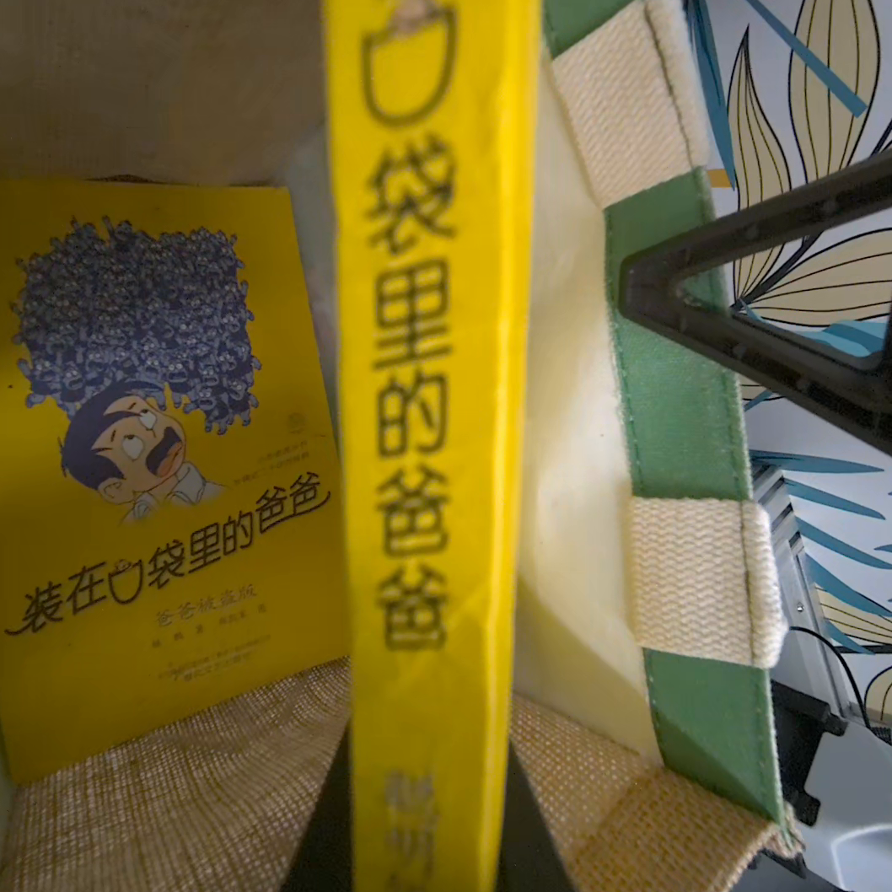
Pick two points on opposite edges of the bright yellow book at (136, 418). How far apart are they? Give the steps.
Real size: about 19.0 cm
Opposite edges: (95, 182), (189, 713)
Size in the image = sqrt((189 - 95)^2 + (713 - 182)^2) = 539 px
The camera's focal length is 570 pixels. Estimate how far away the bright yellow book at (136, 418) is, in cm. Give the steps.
Distance from the camera = focal length * real size / size in the image = 570 * 19.0 / 539 = 20.1 cm
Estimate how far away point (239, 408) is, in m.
0.23
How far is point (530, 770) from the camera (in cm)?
17.5
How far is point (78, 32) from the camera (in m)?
0.14
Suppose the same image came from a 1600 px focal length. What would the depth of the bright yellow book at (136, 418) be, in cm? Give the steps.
Distance from the camera = focal length * real size / size in the image = 1600 * 19.0 / 539 = 56.4 cm
